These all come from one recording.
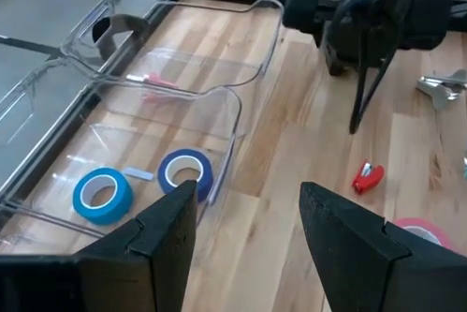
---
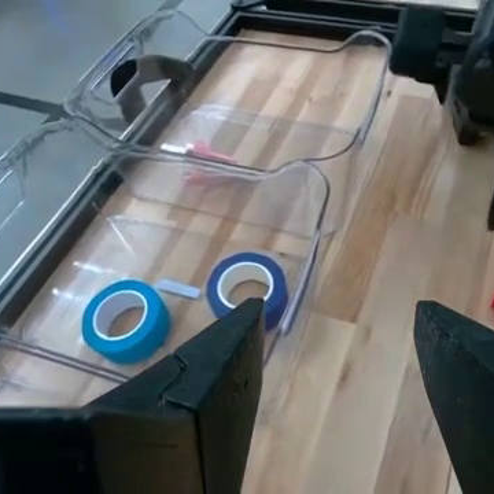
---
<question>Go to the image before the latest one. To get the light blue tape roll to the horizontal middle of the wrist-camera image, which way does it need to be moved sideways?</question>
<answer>Right.</answer>
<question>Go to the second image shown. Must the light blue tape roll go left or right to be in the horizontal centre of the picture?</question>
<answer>Right.</answer>
